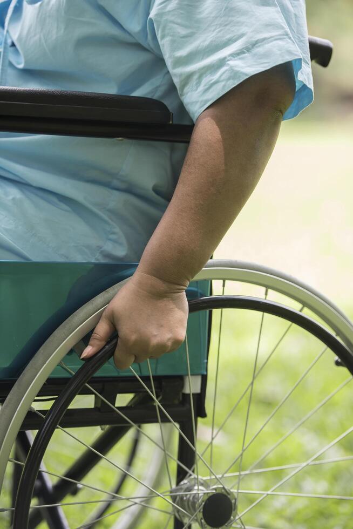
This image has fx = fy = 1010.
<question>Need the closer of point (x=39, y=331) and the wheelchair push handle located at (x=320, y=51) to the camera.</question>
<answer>point (x=39, y=331)</answer>
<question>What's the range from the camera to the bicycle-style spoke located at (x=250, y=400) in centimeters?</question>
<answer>120</answer>
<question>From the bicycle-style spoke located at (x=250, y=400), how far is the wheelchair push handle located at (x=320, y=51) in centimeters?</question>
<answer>45</answer>
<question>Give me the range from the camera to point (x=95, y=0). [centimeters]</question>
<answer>110</answer>
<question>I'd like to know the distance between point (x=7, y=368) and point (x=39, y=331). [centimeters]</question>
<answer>5</answer>
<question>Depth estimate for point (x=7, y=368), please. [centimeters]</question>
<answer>111</answer>
